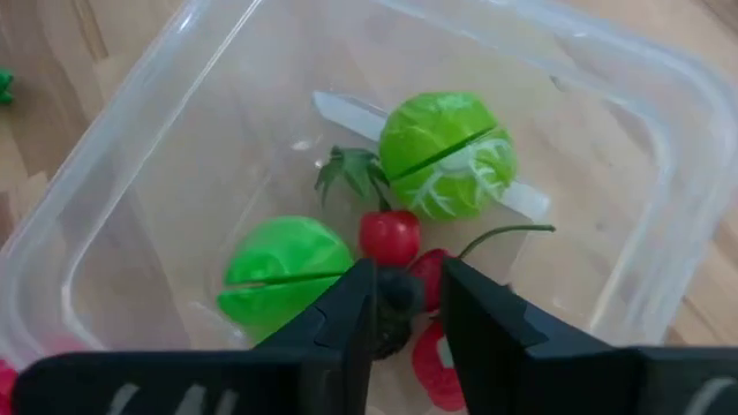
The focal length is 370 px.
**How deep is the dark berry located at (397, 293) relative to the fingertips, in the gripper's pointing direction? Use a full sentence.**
Along where the gripper points, the separation between its tips and the dark berry located at (397, 293) is 1.2 centimetres.

